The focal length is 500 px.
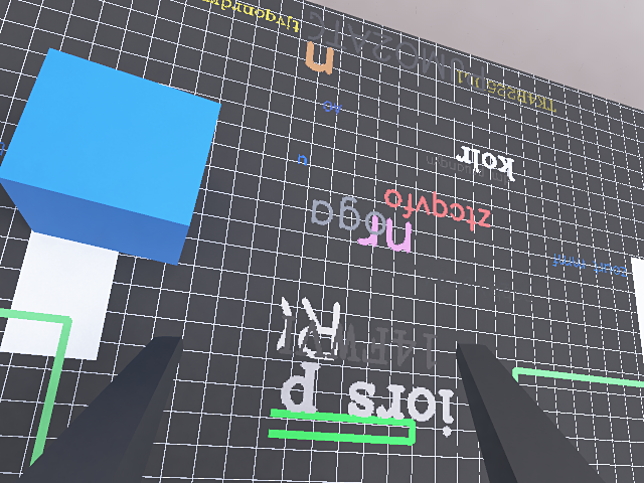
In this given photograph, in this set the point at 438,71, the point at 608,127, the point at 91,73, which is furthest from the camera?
the point at 608,127

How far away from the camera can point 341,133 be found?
0.220m

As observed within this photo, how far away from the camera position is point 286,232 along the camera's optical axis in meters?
0.199

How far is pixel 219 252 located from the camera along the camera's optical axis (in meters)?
0.188

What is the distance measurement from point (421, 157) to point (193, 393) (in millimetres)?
141

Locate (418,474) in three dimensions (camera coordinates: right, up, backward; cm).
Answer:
(3.6, -8.8, -19.0)

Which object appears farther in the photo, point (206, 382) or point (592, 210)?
point (592, 210)

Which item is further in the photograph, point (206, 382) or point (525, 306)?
point (525, 306)

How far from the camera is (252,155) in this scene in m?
0.203

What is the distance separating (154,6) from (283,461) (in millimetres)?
185

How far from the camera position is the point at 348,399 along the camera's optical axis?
189 millimetres

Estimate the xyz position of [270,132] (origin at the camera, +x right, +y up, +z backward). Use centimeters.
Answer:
(-2.2, 4.5, -20.8)

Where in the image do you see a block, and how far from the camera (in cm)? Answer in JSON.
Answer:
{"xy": [109, 158], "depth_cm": 13.5}

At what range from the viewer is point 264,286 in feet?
0.623

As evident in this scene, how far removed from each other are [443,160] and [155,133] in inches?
5.52

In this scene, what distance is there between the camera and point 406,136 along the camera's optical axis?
0.759ft

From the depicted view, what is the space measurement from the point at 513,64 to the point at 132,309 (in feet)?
1.958

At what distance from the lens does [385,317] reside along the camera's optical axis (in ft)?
0.667
